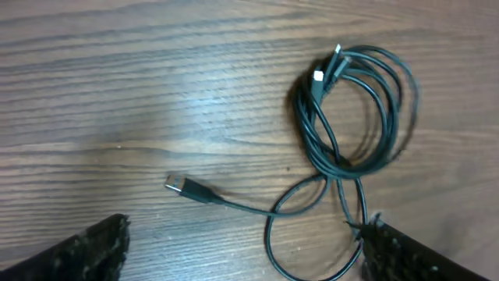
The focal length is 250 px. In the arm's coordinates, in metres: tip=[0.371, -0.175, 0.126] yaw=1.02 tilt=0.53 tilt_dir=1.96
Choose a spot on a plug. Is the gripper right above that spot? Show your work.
Plug: pixel (181, 186)
Where the gripper would land: (198, 174)
Offset right in the image ≈ -0.015 m
Offset up in the image ≈ -0.009 m
Image right, in the arm's axes = (cos(yaw), sin(yaw)) = (cos(1.02), sin(1.02)) = (0.523, 0.852)
Image up, in the arm's axes = (-sin(yaw), cos(yaw)) = (-0.852, 0.523)
Move = offset right × image right + offset up × image up = -0.015 × (0.523, 0.852) + (-0.009) × (-0.852, 0.523) = (0.000, -0.017) m
Target = tip + move = (0.371, -0.175) + (0.000, -0.017) = (0.371, -0.192) m
Length of the move = √(0.000² + (-0.017)²) = 0.017 m
Lined up (within 0.02 m)? 0.017 < 0.02, so yes
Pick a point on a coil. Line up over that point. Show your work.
Coil: pixel (355, 109)
Where the gripper would land: (198, 174)
Offset right in the image ≈ 0.165 m
Offset up in the image ≈ 0.062 m
Image right, in the arm's axes = (cos(yaw), sin(yaw)) = (cos(1.02), sin(1.02)) = (0.523, 0.852)
Image up, in the arm's axes = (-sin(yaw), cos(yaw)) = (-0.852, 0.523)
Move = offset right × image right + offset up × image up = 0.165 × (0.523, 0.852) + 0.062 × (-0.852, 0.523) = (0.033, 0.173) m
Target = tip + move = (0.371, -0.175) + (0.033, 0.173) = (0.404, -0.002) m
Length of the move = √(0.033² + 0.173²) = 0.176 m
Lined up to begin with (within 0.02 m)? 0.176 ≥ 0.02, so no
